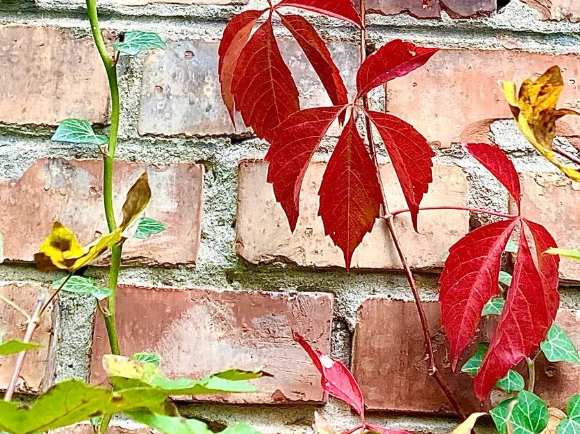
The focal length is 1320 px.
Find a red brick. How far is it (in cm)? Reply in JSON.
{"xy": [225, 336], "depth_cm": 146.5}
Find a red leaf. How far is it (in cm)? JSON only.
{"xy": [518, 319], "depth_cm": 135.0}
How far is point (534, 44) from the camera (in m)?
1.542
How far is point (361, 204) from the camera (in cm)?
137.4
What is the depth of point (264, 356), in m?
1.457
